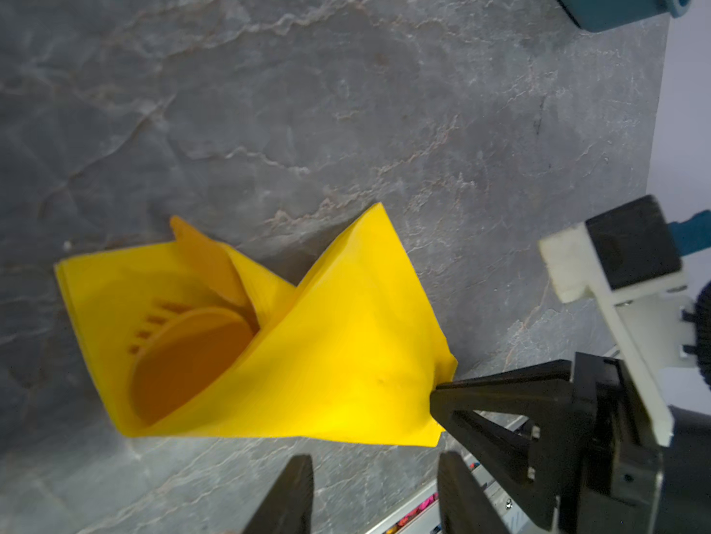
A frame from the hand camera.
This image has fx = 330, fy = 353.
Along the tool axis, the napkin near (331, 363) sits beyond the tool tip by 5 centimetres.
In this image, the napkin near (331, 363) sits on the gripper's left.
